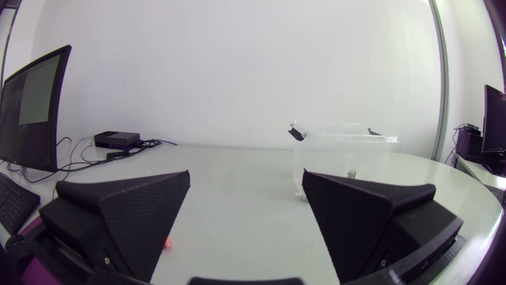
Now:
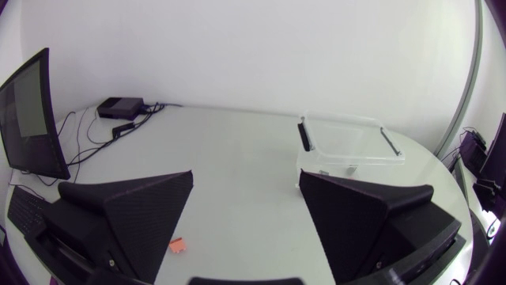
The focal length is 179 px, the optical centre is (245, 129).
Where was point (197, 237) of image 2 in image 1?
[185, 240]
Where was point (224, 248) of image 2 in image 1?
[219, 250]
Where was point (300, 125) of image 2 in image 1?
[291, 130]
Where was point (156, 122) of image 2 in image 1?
[151, 154]
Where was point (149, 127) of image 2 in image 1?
[144, 157]
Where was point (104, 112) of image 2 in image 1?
[101, 140]
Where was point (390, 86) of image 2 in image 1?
[371, 108]
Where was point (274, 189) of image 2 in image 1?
[272, 198]
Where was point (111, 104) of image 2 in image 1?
[108, 135]
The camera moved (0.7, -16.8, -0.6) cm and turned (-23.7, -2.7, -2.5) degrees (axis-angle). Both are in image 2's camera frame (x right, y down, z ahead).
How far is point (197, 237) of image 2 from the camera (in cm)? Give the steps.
Match in image 1: (185, 240)
Lens distortion: too large to triangulate
Depth ≈ 33.3 cm
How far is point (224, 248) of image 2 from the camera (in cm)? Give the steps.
Match in image 1: (219, 250)
Lens distortion: too large to triangulate
Depth ≈ 31.9 cm
